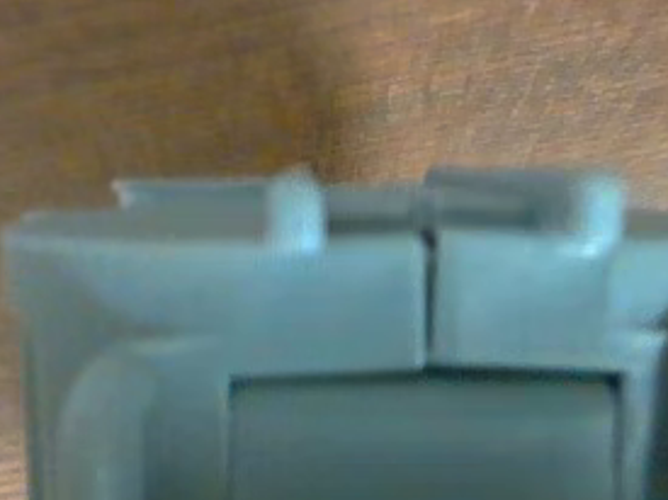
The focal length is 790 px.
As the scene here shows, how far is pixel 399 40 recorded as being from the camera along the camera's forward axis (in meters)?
0.139

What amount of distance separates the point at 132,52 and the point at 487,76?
0.063m

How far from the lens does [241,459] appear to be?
63mm

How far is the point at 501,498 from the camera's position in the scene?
64 millimetres

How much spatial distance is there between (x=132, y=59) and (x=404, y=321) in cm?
9.4

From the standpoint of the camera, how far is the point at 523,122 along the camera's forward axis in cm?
14.2

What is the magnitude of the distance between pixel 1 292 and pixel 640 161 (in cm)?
11.9

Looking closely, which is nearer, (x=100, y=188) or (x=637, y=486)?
(x=637, y=486)

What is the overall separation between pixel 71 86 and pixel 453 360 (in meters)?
0.101

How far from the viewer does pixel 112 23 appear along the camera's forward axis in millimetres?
136

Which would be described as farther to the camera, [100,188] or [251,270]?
[100,188]

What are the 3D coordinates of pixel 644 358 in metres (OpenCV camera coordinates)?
(0.025, 0.009, 0.064)

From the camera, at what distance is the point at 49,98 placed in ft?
0.453

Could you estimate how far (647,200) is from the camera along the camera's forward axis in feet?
0.475

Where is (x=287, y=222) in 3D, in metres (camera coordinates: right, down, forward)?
(-0.004, -0.002, 0.061)

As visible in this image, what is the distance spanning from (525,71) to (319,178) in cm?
4.1

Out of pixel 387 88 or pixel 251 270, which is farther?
pixel 387 88

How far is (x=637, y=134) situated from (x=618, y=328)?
0.294ft

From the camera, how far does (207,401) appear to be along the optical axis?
62 mm

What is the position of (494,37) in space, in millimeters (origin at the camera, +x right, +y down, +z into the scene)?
(28, -38, 139)

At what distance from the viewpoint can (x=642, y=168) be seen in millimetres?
144
